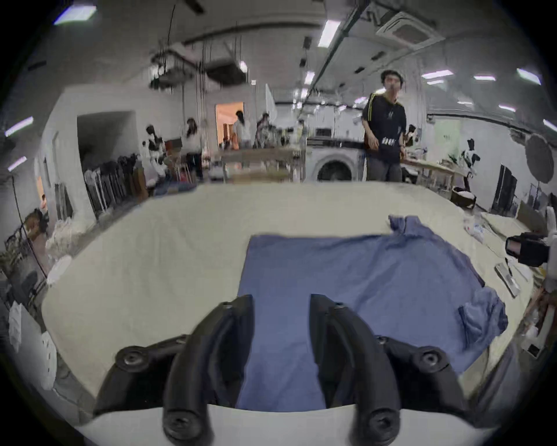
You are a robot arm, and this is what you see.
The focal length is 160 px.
Of the spot at column 209, row 268 and the spot at column 389, row 140, the one sitting further away is the spot at column 389, row 140.
Looking through the camera, the spot at column 360, row 233 is about 47 cm away.
The z-distance from the camera to the spot at column 321, row 151 is 137 cm.
